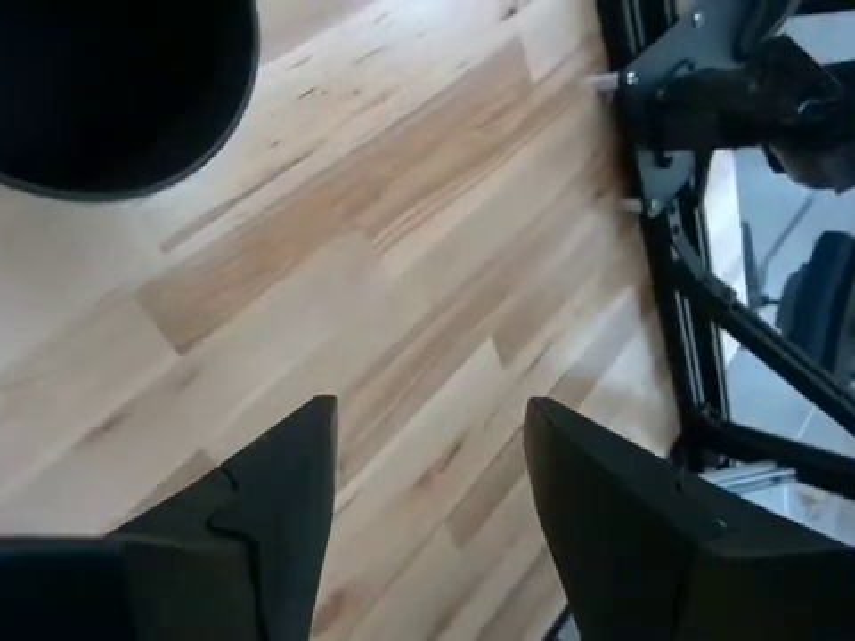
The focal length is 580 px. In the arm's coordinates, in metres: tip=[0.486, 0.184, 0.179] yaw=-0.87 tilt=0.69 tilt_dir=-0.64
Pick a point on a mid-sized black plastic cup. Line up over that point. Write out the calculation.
Mid-sized black plastic cup: at (77, 97)
Spot straight below the gripper: (144, 303)
Gap right in the picture ≈ -0.019 m
Gap up in the picture ≈ 0.084 m
Picture right, in the arm's axes = (cos(yaw), sin(yaw)) = (cos(-0.87), sin(-0.87)) = (0.645, -0.764)
Picture up, in the arm's axes = (-sin(yaw), cos(yaw)) = (0.764, 0.645)
Move = gap right × picture right + gap up × picture up = -0.019 × (0.645, -0.764) + 0.084 × (0.764, 0.645) = (0.052, 0.069) m
Target = tip + move = (0.486, 0.184) + (0.052, 0.069) = (0.538, 0.253) m
Distance to move = √(0.052² + 0.069²) = 0.086 m
Lined up already (within 0.02 m)? 0.086 ≥ 0.02, so no
